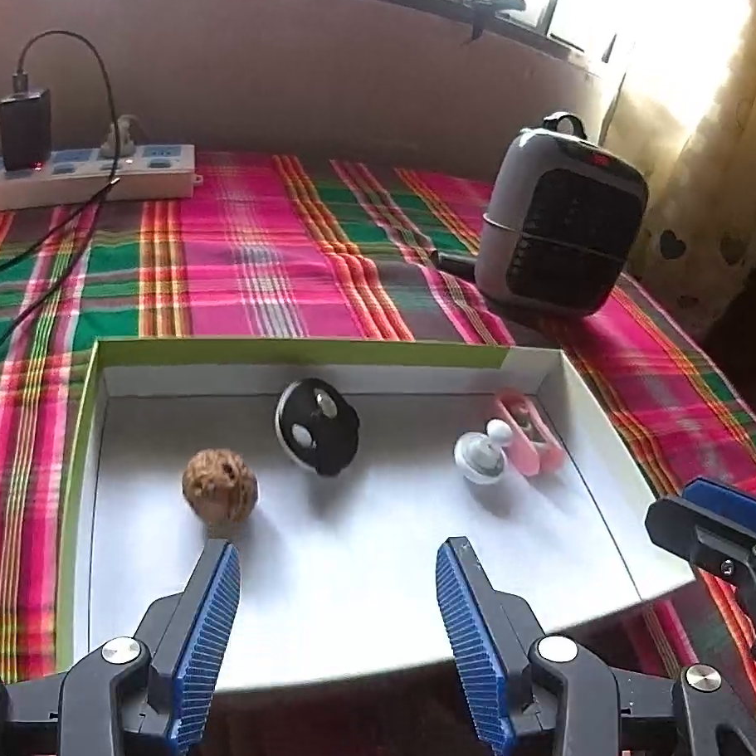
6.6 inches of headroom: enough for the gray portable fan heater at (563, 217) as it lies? Yes.
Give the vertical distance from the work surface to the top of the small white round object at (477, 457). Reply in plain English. It reaches 0.8 inches.
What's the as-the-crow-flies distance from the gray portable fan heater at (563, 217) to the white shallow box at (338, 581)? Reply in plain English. Roughly 10.6 inches.
